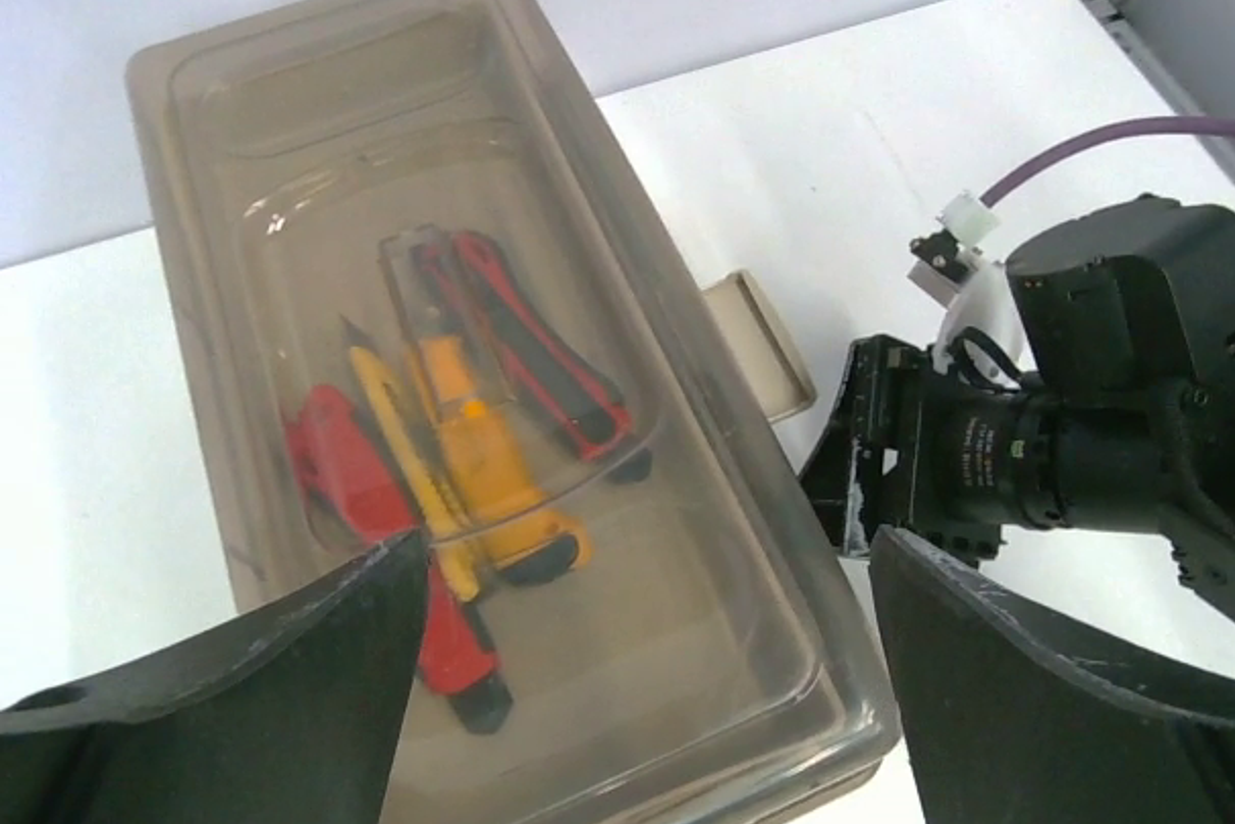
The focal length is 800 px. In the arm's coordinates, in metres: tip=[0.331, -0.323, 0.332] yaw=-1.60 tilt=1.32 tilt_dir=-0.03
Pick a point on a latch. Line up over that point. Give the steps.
Latch: pixel (757, 345)
Going straight down, the gripper lands at: (654, 729)
Gap right in the image ≈ 0.066 m
Gap up in the image ≈ 0.227 m
Image right, in the arm's axes = (cos(yaw), sin(yaw)) = (cos(-1.60), sin(-1.60)) = (-0.029, -1.000)
Image up, in the arm's axes = (-sin(yaw), cos(yaw)) = (1.000, -0.029)
Move = gap right × image right + gap up × image up = 0.066 × (-0.029, -1.000) + 0.227 × (1.000, -0.029) = (0.225, -0.073) m
Goal = tip + move = (0.331, -0.323) + (0.225, -0.073) = (0.556, -0.396) m
Distance to move = √(0.225² + (-0.073)²) = 0.237 m
Lined up before moving (within 0.02 m)? 0.237 ≥ 0.02, so no
